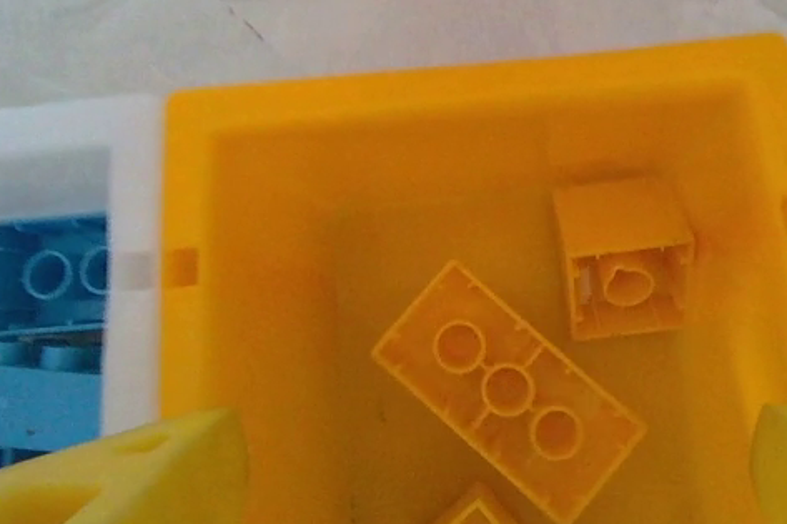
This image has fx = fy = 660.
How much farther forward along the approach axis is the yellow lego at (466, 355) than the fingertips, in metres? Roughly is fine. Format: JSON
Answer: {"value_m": 0.06}
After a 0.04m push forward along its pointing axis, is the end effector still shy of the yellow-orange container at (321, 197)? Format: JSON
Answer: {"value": true}
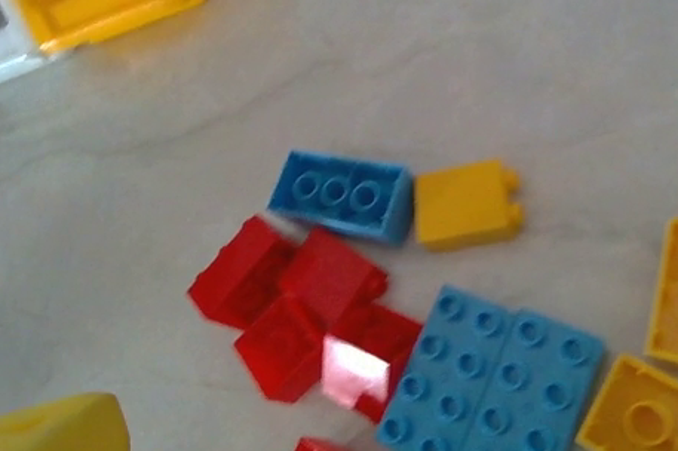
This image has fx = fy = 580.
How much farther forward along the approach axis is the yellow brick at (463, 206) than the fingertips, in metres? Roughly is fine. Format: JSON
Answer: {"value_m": 0.15}
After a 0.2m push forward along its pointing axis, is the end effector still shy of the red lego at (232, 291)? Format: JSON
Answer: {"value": false}
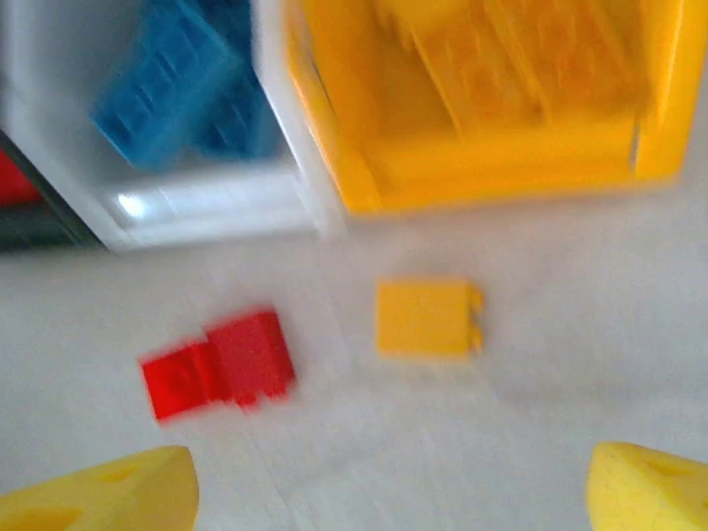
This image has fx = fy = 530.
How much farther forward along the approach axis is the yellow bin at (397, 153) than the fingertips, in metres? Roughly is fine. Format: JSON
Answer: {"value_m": 0.12}
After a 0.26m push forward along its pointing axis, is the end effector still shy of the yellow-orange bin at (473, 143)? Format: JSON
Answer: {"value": false}
